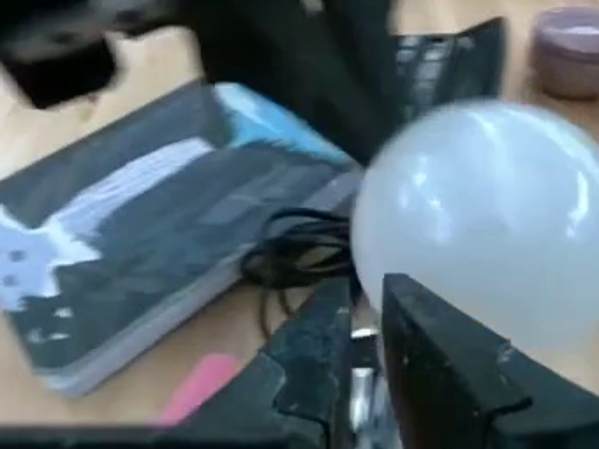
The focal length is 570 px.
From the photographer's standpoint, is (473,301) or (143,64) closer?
(473,301)

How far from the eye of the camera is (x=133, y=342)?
0.242 m

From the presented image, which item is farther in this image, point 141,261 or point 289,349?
point 141,261

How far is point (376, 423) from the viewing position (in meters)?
0.207

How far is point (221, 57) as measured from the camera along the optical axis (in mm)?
175

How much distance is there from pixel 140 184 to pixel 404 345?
0.795 ft

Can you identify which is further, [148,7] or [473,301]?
[148,7]

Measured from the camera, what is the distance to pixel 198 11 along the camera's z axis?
0.159 m

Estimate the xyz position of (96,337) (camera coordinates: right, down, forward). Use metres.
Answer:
(-0.083, 0.046, 0.237)

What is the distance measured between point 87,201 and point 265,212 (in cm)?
9.8

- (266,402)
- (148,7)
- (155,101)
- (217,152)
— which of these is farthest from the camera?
(155,101)

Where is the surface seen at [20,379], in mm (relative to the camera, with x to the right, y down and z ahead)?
(-118, 66, 246)

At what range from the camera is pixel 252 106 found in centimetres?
33.9

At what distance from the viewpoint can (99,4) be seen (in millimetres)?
162

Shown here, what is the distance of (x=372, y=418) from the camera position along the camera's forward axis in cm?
20.9

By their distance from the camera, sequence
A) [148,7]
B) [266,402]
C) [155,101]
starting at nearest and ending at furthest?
[266,402] → [148,7] → [155,101]

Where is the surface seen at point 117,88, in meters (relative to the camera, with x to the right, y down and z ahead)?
(-0.128, -0.095, 0.403)

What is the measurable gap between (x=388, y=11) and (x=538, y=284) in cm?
8.5

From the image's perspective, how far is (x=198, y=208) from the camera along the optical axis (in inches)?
11.24

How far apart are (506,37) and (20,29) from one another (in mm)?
287

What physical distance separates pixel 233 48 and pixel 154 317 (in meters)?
0.125

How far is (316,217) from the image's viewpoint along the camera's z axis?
27.1cm
